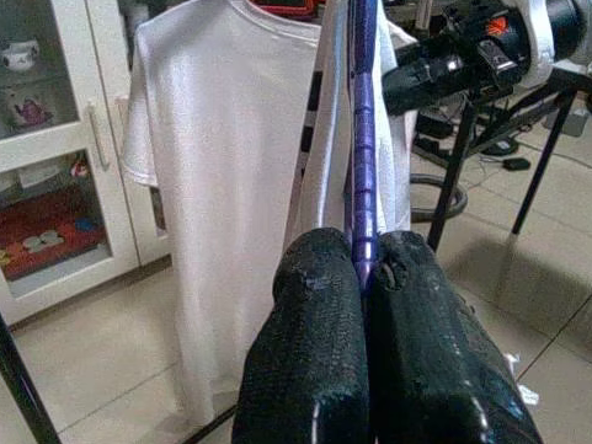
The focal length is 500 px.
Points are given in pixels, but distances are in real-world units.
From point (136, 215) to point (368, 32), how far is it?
1.200 m

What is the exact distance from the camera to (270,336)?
70mm

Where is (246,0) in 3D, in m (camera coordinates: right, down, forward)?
(-0.059, -0.266, 0.597)

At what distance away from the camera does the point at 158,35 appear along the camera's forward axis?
2.024 ft

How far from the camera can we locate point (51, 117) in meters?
1.106

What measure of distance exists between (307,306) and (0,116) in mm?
1215

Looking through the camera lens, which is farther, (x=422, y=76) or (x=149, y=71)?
(x=149, y=71)

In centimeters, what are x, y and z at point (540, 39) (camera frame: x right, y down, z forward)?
(14.3, -10.6, 28.3)

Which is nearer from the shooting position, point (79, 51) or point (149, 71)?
point (149, 71)

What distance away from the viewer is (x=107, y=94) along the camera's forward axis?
105.0cm

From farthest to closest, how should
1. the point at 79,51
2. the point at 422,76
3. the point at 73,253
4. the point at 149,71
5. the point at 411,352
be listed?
the point at 73,253, the point at 79,51, the point at 149,71, the point at 422,76, the point at 411,352

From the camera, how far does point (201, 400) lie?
38.20 inches

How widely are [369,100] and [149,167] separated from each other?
631 millimetres

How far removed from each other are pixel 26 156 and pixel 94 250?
1.158 ft

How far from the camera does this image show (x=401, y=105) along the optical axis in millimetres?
307

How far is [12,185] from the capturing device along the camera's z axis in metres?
1.080

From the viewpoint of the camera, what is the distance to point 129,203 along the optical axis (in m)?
1.221

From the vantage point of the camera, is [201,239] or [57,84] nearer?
[201,239]

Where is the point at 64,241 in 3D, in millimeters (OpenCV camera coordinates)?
(-582, 50, 1276)

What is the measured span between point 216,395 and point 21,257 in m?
0.617

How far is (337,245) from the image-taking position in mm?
85

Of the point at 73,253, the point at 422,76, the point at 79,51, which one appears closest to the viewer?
the point at 422,76

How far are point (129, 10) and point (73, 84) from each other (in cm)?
24.2
